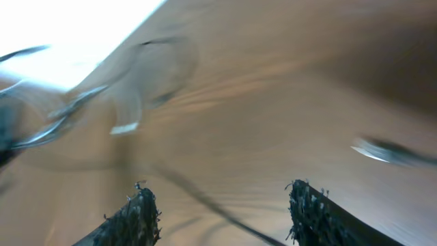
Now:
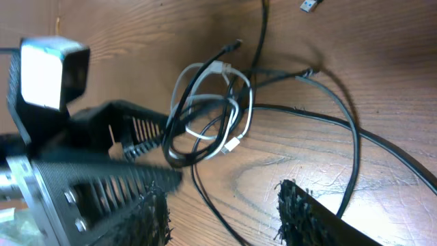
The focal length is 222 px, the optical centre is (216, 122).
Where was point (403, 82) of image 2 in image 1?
[283, 145]
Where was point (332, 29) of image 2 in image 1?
[239, 115]
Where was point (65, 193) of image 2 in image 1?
out of view
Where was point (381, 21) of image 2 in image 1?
[263, 108]
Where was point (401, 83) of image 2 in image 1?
[282, 145]
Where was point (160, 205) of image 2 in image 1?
on the gripper
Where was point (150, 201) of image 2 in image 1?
on the gripper
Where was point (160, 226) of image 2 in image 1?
on the gripper
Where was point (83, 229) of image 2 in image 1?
out of view
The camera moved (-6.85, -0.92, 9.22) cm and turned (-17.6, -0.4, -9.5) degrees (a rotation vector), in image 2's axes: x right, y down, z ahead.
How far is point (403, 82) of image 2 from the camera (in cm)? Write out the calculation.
Match in image 1: (283, 145)
Lens distortion: small
With the camera's turn undone = (283, 145) rotated by (17.6, 0.4, 9.5) degrees = (286, 88)
Disparity in x = 286 - 403 = -117 px
Pixels from centre = 286 - 216 = 70 px
Depth = (focal length × move right - pixels from centre × move ahead) / disparity = (222 × (-6.85) - 70 × 9.22) / (-117) = (-1520.7 - 645.4) / (-117) = -2166.1 / (-117) = 18.5 cm
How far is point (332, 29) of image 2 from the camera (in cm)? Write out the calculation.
Match in image 1: (239, 115)
Lens distortion: small
With the camera's turn undone = (239, 115) rotated by (17.6, 0.4, 9.5) degrees = (249, 49)
Disparity in x = 249 - 332 = -83 px
Pixels from centre = 249 - 216 = 33 px
Depth = (focal length × move right - pixels from centre × move ahead) / disparity = (222 × (-6.85) - 33 × 9.22) / (-83) = (-1520.7 - 304.26) / (-83) = -1824.96 / (-83) = 22.0 cm
